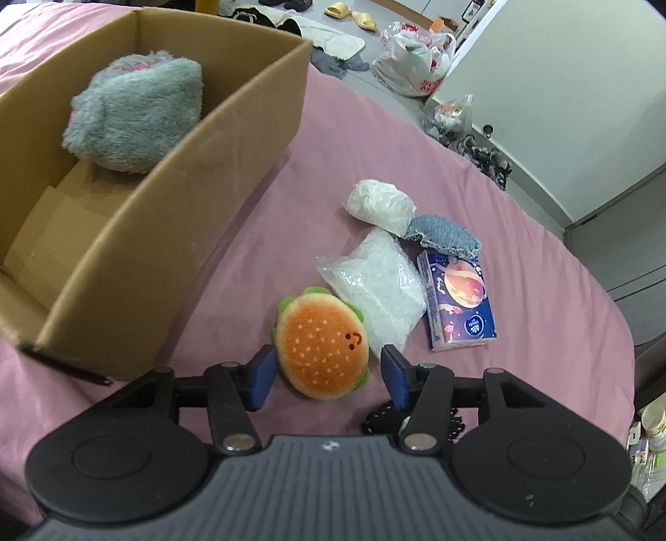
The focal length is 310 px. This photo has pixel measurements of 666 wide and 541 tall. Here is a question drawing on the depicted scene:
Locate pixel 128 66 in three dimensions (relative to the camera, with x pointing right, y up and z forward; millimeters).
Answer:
(-136, 143, 138)

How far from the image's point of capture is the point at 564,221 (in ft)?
3.823

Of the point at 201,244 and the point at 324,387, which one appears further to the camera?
the point at 324,387

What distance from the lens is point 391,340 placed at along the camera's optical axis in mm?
173

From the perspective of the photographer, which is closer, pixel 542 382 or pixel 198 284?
pixel 198 284

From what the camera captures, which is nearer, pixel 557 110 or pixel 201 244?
pixel 201 244

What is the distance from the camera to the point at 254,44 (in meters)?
0.150

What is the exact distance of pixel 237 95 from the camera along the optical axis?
104 millimetres

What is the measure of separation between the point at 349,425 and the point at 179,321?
0.378ft

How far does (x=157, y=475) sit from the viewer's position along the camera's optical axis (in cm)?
4.4

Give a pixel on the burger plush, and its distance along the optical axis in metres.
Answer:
(321, 342), 0.156 metres

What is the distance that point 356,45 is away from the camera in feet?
3.734

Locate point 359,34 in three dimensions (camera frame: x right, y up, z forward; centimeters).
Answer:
(15.3, 125.0, 122.4)

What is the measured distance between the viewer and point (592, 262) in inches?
38.17

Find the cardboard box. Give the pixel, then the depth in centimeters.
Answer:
(174, 187), 9.2 centimeters

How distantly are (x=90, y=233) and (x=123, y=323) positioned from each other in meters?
0.111

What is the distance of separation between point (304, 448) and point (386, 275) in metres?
0.138

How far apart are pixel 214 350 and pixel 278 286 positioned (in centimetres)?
5.5

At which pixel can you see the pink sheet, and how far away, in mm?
(520, 258), 272 mm

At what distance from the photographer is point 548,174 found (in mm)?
1055
